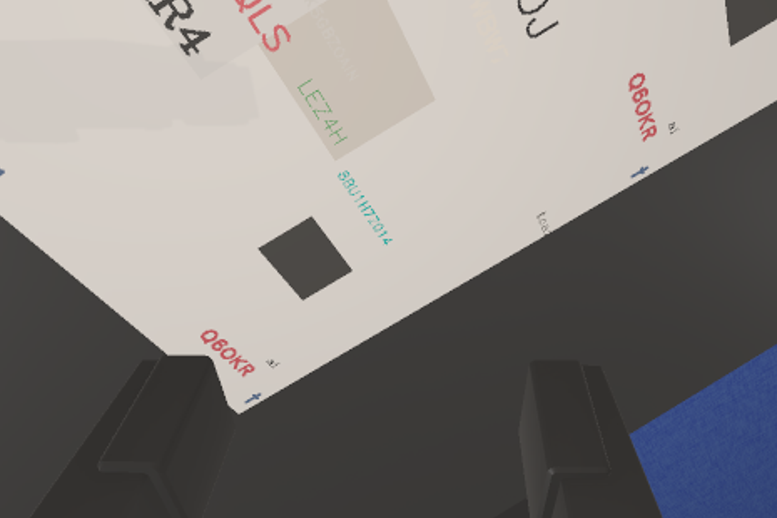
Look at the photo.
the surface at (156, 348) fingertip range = 16.3cm
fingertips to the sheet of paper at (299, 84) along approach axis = 12.3cm
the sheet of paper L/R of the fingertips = left
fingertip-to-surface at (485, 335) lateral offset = right: 3.0cm
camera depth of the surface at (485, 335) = 25.7cm
